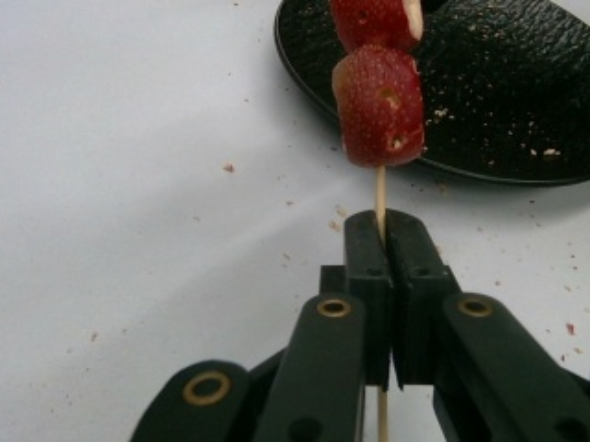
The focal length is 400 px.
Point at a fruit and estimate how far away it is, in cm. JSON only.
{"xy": [377, 87], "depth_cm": 8.5}
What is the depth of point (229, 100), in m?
0.203
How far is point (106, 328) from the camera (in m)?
0.129
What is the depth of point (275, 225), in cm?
16.2
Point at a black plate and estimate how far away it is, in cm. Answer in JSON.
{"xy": [537, 115], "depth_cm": 21.6}
